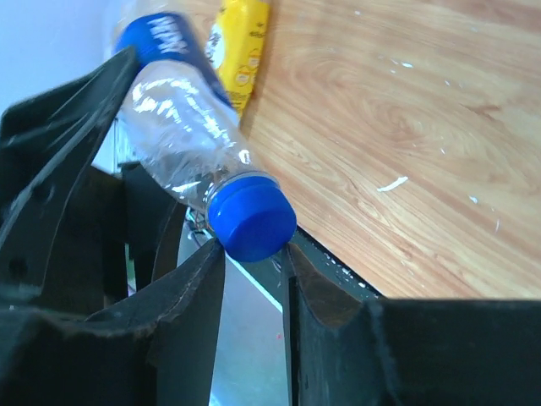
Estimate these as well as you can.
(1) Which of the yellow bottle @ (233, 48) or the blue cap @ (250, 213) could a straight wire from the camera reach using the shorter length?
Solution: The blue cap
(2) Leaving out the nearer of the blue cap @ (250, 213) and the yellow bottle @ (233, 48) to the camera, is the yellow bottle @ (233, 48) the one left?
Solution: Yes
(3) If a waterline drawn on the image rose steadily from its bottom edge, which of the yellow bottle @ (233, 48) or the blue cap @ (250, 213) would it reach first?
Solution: The blue cap
